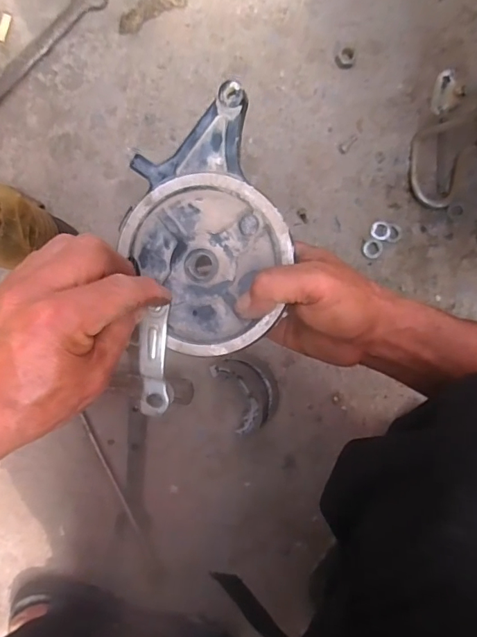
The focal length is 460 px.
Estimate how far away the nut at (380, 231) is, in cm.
58.8
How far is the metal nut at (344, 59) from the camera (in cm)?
58.3
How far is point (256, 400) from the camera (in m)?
0.531
